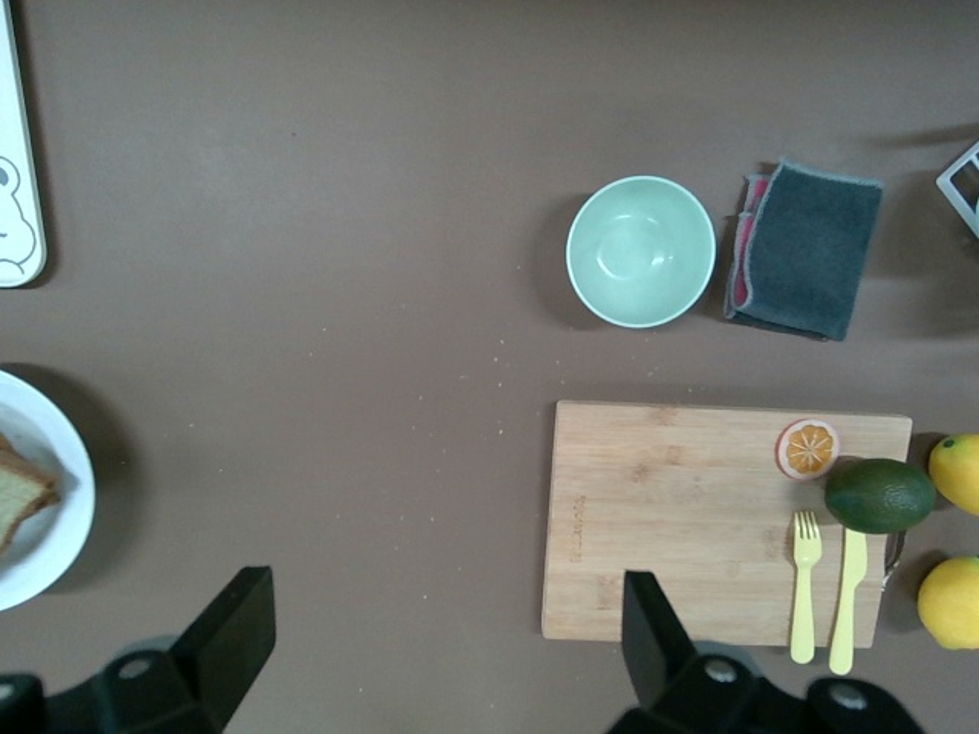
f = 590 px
Q1. The cutting board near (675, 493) sideways from the fingers: how far? A rough figure will do. Don't use digits.
A1. Right: eighteen centimetres.

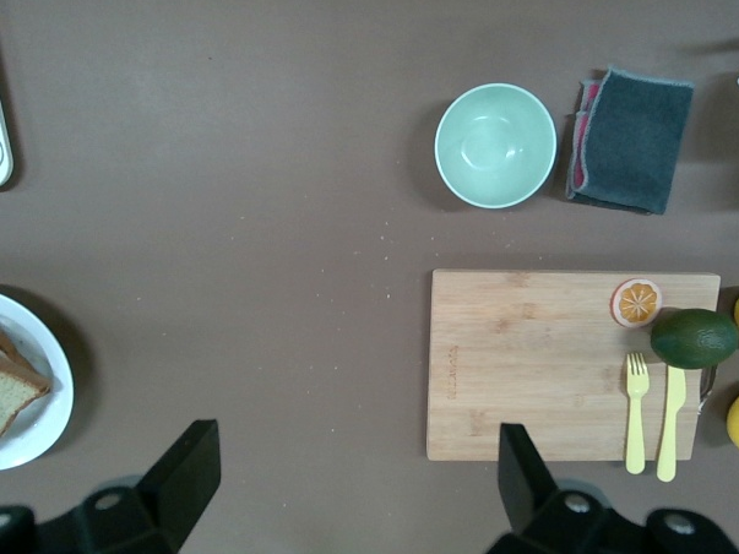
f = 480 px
Q2. The cutting board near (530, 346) sideways from the fingers: how far? A rough figure will do. Don't use digits.
A2. Right: seventeen centimetres.

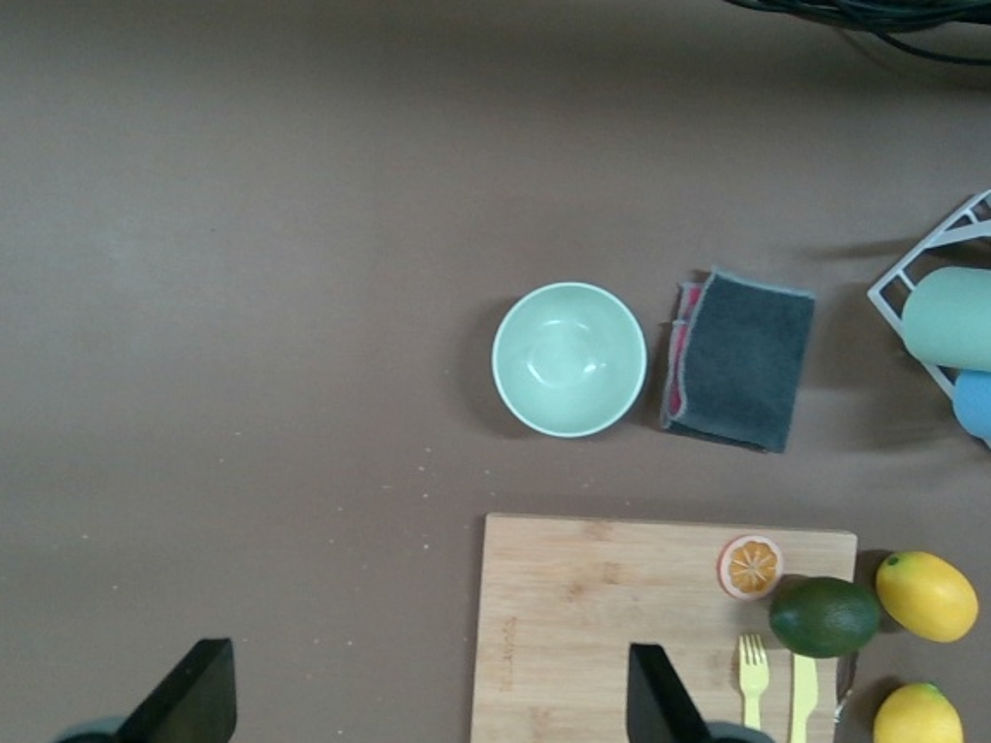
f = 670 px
Q3. The cutting board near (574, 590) sideways from the fingers: how far? A rough figure will do. Don't use digits.
A3. Right: nine centimetres.

